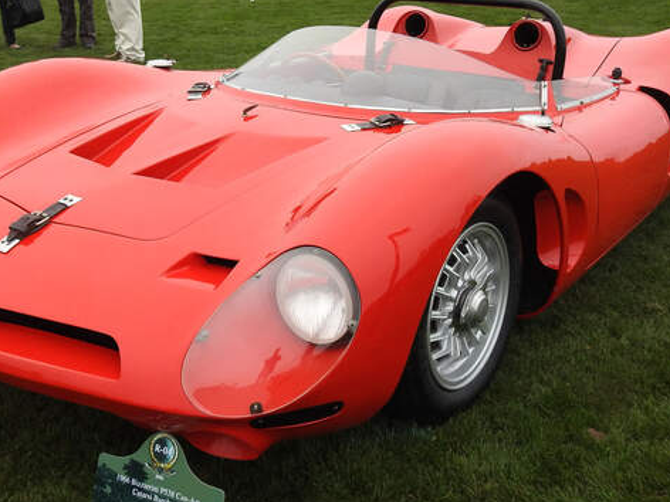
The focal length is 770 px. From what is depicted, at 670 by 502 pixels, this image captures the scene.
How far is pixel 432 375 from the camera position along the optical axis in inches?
86.1

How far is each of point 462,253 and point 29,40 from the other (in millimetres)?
8010

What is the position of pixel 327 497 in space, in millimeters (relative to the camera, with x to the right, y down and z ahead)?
(-22, 642, 2061)

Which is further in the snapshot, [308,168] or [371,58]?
[371,58]

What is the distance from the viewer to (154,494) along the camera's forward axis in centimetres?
192

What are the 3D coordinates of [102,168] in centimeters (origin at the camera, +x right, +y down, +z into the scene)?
(-78, -28, 256)

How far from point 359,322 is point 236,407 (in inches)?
13.3

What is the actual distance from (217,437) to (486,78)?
6.30 feet

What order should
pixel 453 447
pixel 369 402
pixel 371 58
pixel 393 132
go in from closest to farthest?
pixel 369 402 → pixel 453 447 → pixel 393 132 → pixel 371 58

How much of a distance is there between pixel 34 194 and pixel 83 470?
0.87 m

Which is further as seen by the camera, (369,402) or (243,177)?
(243,177)

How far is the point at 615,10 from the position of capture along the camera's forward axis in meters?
10.7

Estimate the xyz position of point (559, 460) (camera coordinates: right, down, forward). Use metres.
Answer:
(0.64, 0.59, 2.24)

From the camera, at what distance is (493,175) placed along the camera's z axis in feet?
7.33

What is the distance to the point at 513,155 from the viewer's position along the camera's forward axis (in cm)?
235

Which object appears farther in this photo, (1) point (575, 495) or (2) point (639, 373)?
(2) point (639, 373)

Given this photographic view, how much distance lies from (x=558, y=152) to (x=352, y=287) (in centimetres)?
113

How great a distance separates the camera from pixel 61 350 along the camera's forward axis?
1896 millimetres

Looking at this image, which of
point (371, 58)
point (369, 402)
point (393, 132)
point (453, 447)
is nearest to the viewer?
point (369, 402)

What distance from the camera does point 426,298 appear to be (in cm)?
198

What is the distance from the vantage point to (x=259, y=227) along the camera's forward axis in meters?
2.10

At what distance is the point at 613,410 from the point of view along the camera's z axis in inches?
97.8

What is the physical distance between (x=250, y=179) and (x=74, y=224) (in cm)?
54
